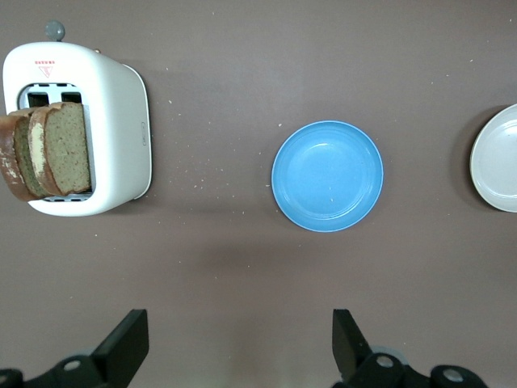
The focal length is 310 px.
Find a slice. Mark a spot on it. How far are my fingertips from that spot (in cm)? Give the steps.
Where the fingertips would meet: at (241, 315), depth ≈ 16.4 cm
Slice: at (58, 147), depth ≈ 34.9 cm
Forward = object depth - fingertip depth = 34.9 - 16.4 = 18.5 cm
Right of the fingertips ≈ -21.8 cm
Down from the fingertips ≈ -11.8 cm
Straight-line distance = √(forward² + right² + down²) = √(18.5² + (-21.8)² + (-11.8)²) = 30.9 cm
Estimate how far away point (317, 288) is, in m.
0.618
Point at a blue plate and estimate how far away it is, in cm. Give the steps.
Pixel: (327, 174)
Edges: (271, 176), (382, 176)
Size in the image = 382 - 271 = 111 px
Physical size ≈ 19.7 cm
Depth = focal length · physical size / size in the image = 310 · 19.7 / 111 = 55.0 cm
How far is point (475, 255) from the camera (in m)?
0.609
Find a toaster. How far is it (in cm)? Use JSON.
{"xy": [45, 73], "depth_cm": 38.1}
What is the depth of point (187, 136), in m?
0.558
